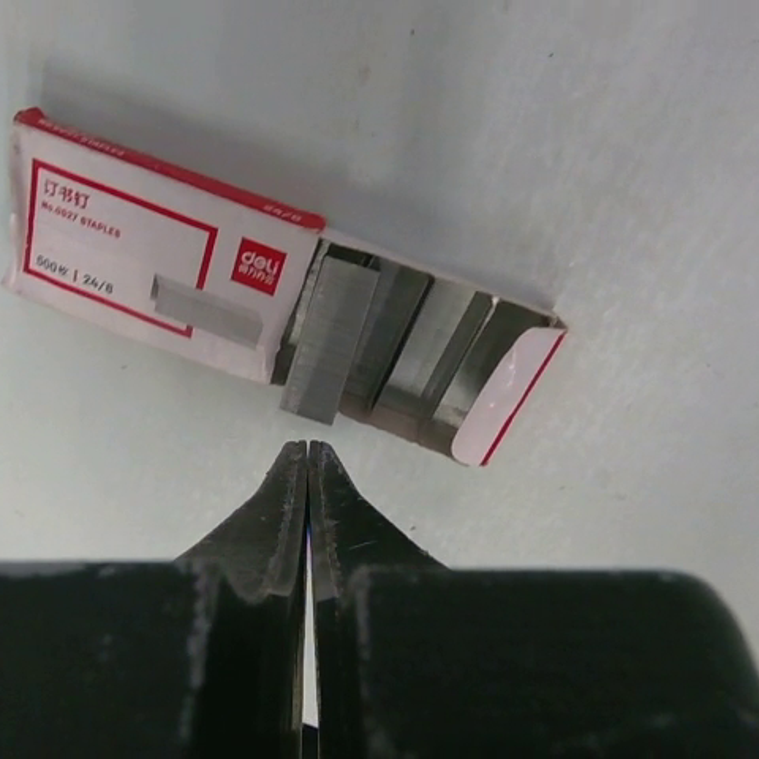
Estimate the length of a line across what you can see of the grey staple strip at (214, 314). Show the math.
Physical size: about 2.5 cm
Edges: (153, 292), (261, 332)
Size in the image = sqrt((261 - 153)^2 + (332 - 292)^2) = 115 px
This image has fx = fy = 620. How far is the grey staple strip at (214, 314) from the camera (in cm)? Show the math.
Depth = focal length * physical size / size in the image = 620 * 2.5 / 115 = 13.5 cm
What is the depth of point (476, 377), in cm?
13.4
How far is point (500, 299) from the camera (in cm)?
12.8
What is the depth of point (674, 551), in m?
0.153
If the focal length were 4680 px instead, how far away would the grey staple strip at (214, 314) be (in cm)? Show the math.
Depth = focal length * physical size / size in the image = 4680 * 2.5 / 115 = 101.7 cm
